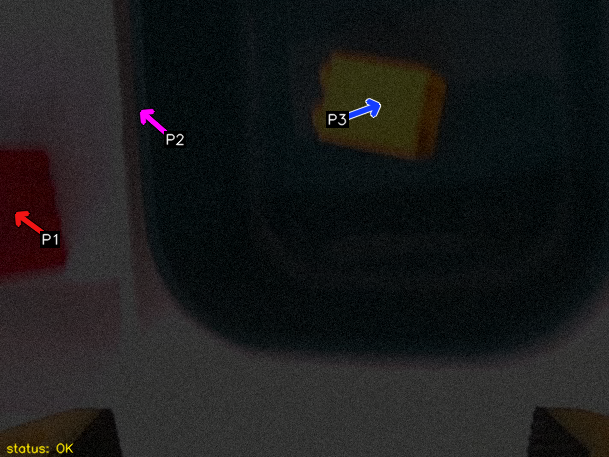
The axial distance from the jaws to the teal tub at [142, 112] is 16.5 centimetres.
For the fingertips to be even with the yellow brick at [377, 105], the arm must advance 16.6 centimetres.
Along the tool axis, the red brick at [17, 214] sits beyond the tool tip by 21.5 centimetres.
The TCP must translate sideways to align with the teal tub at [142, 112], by 6.5 centimetres to the left.
